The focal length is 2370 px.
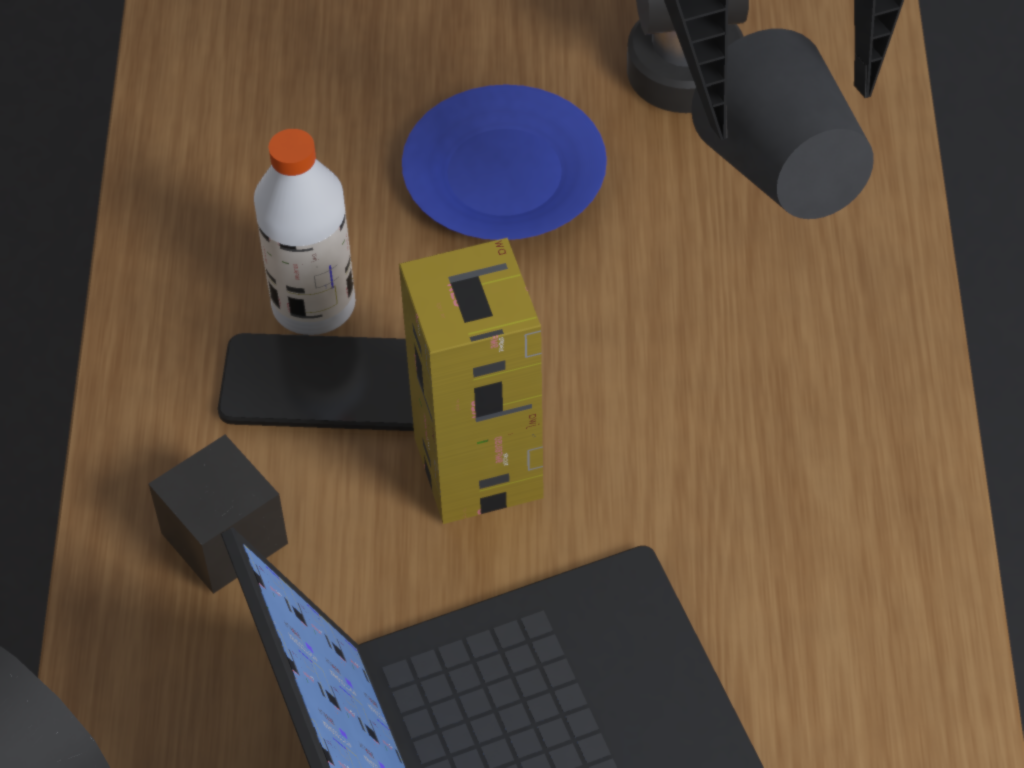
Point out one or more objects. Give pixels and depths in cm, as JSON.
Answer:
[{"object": "bottle", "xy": [304, 238], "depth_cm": 159.2}, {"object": "phone", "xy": [316, 382], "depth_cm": 164.5}]

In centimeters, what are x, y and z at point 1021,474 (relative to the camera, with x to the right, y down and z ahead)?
(53.0, 9.4, 246.4)

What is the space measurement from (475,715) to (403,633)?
2.99 inches

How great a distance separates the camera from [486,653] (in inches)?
59.55

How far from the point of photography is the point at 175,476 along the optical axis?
153.8 centimetres

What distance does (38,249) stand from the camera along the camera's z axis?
266.3cm

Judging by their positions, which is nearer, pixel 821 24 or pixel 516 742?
pixel 516 742

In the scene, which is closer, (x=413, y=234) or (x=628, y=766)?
(x=628, y=766)

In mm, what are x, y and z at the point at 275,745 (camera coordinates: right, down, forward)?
(-149, 228, 1492)

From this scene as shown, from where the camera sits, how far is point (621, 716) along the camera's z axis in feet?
4.874

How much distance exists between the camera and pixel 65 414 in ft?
8.302

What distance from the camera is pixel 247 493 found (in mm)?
1530

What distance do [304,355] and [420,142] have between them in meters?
0.206

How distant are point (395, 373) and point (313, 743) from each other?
420mm

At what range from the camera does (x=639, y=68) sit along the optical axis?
1.779 m

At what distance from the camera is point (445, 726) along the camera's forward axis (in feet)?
4.867

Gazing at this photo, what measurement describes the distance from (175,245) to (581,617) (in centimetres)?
43.4

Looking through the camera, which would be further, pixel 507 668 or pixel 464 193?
pixel 464 193
